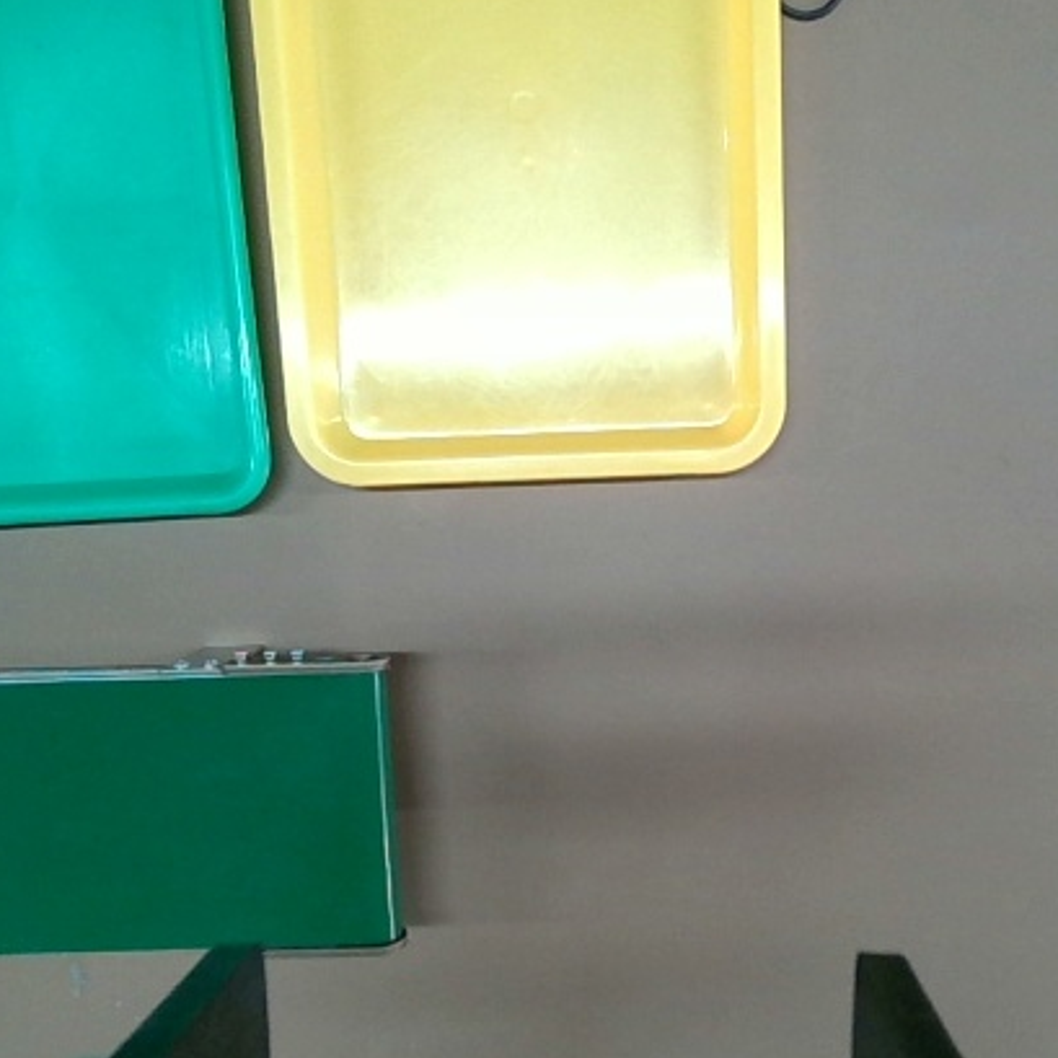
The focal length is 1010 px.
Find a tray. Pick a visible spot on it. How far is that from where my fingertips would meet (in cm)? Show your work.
Where the fingertips would meet: pixel (569, 976), depth ≈ 16.4 cm
Tray: pixel (529, 179), depth ≈ 53.6 cm
Forward = object depth - fingertip depth = 53.6 - 16.4 = 37.2 cm
Right of the fingertips ≈ -4.6 cm
Down from the fingertips ≈ -29.2 cm
Total distance = sqrt(forward^2 + right^2 + down^2) = sqrt(37.2^2 + (-4.6)^2 + (-29.2)^2) = 47.5 cm
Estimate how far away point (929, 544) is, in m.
0.571
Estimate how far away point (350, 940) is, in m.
0.534
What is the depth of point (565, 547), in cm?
56.8
